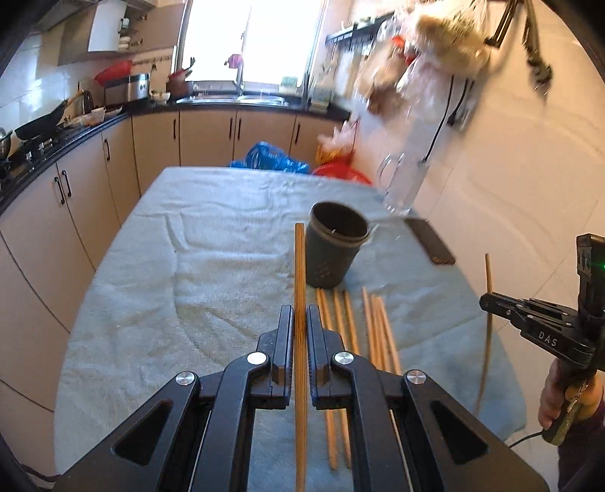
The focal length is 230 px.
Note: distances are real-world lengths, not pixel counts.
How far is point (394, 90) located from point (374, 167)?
41.1cm

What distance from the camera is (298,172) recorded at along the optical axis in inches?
30.26

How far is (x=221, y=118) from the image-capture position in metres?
1.190

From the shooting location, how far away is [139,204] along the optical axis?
0.390m

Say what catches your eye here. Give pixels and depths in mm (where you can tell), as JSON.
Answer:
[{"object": "phone", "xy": [431, 246], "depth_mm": 477}, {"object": "glass pitcher", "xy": [402, 184]}]

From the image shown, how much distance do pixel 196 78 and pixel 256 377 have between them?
216.5 centimetres

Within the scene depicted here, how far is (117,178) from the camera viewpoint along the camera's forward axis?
1.030 metres

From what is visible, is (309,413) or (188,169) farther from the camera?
(188,169)

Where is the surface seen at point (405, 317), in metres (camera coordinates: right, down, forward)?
(0.161, 0.100, 0.322)

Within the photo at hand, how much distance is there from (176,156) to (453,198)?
5.054ft

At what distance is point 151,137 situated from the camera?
3.761 feet

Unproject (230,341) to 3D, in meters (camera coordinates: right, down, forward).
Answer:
(-0.081, 0.102, 0.245)

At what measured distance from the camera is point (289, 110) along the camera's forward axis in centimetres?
124.2

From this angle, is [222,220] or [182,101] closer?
[222,220]

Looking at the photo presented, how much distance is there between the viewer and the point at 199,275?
305mm

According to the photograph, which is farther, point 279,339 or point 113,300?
point 113,300

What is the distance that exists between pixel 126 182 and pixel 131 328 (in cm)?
142.8

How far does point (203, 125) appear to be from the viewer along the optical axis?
3.916ft
